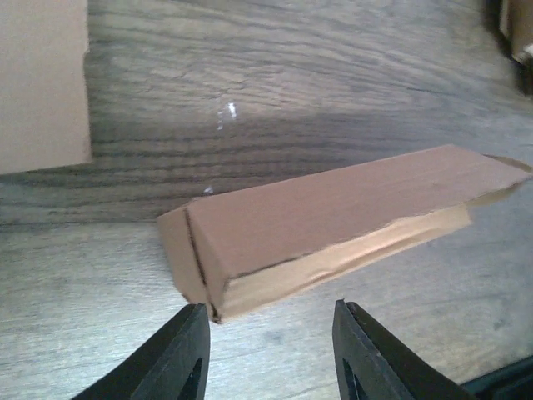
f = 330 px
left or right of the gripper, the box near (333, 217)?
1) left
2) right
2)
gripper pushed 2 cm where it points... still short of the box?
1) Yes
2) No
1)
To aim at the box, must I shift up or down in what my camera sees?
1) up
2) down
1)
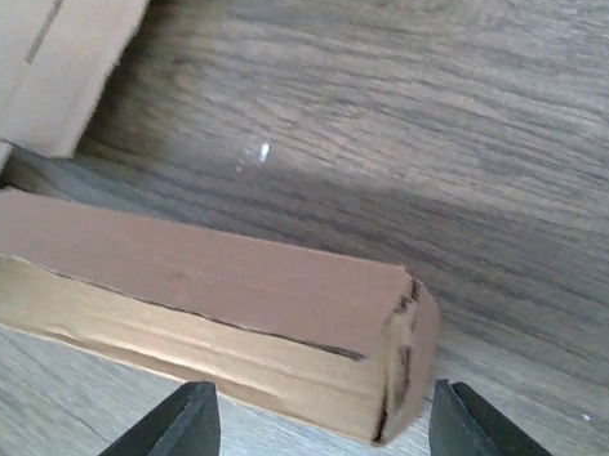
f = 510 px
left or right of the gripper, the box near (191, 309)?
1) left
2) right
1)
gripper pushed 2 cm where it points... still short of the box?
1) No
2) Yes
2)
